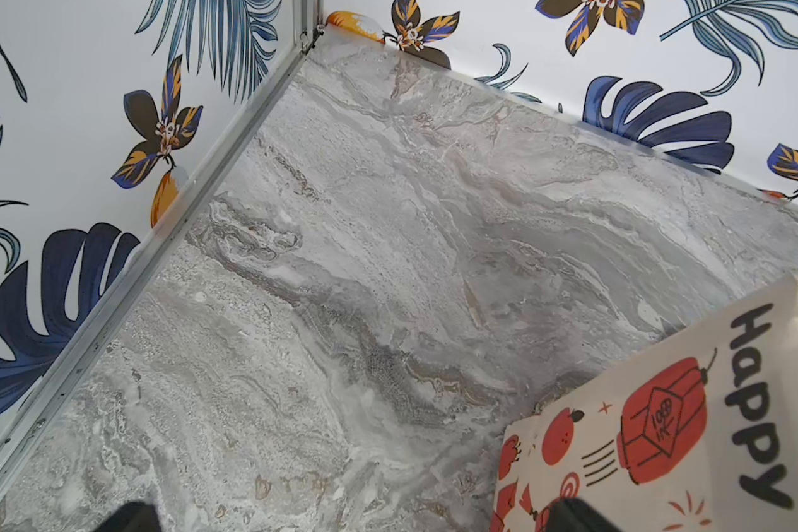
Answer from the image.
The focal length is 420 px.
Query: Need depth of the bag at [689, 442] from the camera. Use cm. Just the number.
Result: 16.7
Query: Right or left: which way to slide the gripper toward the bag?
Result: right
